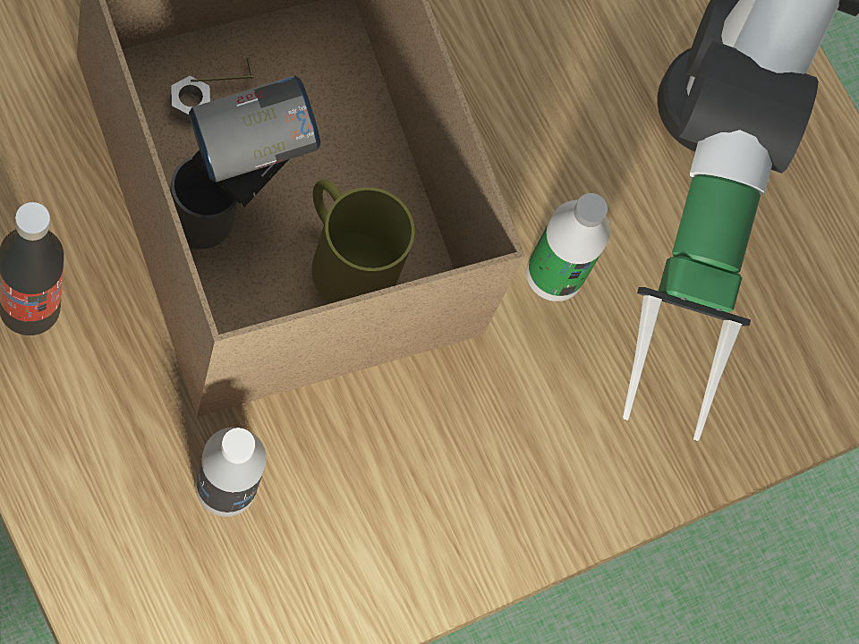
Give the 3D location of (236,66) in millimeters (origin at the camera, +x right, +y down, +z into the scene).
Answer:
(-197, -261, 2656)

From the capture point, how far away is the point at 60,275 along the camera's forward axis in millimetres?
2427

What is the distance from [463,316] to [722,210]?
36.6 centimetres

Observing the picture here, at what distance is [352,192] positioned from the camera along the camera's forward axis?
2.50 m

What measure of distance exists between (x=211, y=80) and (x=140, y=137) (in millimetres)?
235

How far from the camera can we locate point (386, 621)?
2.49 metres

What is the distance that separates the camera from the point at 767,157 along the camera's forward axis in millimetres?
2248

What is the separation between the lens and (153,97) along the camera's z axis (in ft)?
8.63

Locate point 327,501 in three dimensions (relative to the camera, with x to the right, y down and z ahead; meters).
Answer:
(-0.098, 0.174, 2.517)

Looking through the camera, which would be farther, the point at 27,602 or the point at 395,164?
the point at 27,602

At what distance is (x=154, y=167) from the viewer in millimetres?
2376

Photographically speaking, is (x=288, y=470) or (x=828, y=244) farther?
(x=828, y=244)

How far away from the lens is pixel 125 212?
2586mm

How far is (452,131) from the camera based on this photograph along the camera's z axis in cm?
249.1

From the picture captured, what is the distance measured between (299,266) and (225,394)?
0.577 ft

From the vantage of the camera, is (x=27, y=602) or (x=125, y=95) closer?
(x=125, y=95)

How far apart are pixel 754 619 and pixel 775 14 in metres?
1.27
